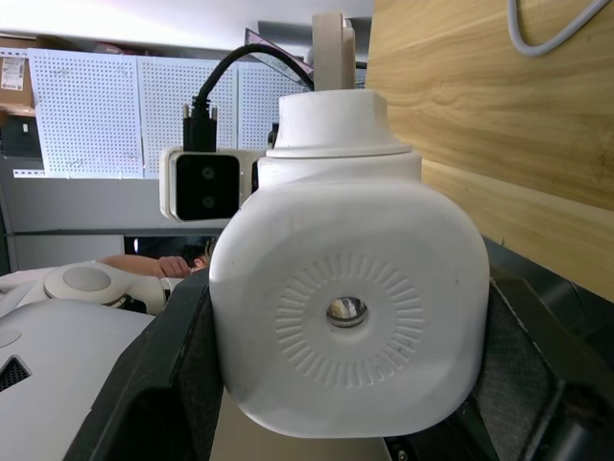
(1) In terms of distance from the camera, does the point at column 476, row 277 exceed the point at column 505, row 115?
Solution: nope
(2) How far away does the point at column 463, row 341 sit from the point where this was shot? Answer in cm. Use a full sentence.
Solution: The point at column 463, row 341 is at a depth of 7.6 cm.
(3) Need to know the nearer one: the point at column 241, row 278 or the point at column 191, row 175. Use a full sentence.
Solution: Looking at the point at column 241, row 278 and the point at column 191, row 175, the camera sits closer to the point at column 241, row 278.
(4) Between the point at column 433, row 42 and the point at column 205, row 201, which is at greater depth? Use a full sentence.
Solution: Of the two, the point at column 433, row 42 and the point at column 205, row 201, the farther is the point at column 433, row 42.
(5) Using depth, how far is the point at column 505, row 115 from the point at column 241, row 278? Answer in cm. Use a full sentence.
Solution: The Euclidean distance from the point at column 505, row 115 to the point at column 241, row 278 measures 34.6 cm.
